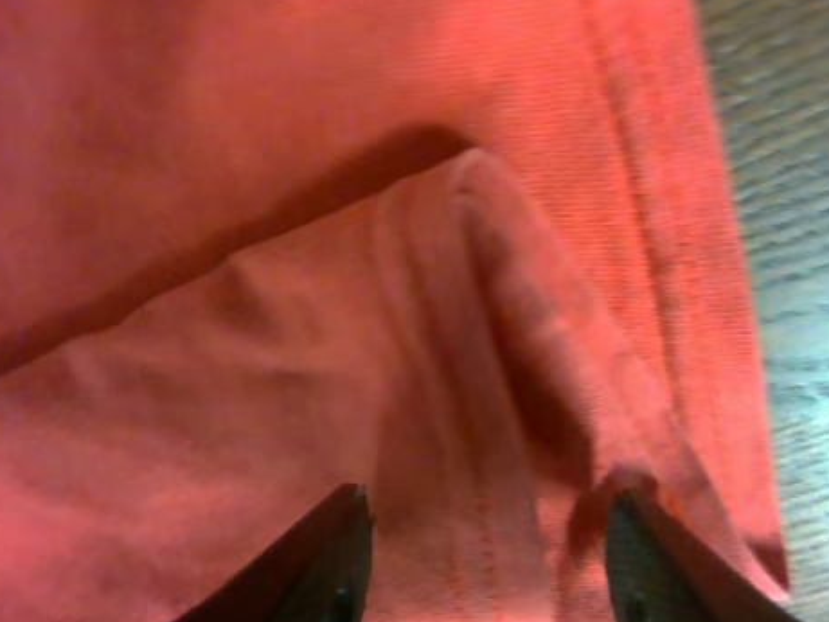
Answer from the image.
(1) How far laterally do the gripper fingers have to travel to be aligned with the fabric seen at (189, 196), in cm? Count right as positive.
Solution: -5.4
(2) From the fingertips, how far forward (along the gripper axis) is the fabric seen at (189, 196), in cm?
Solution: 3.2
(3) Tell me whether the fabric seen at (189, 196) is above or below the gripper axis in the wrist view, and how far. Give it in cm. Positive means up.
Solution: 4.5
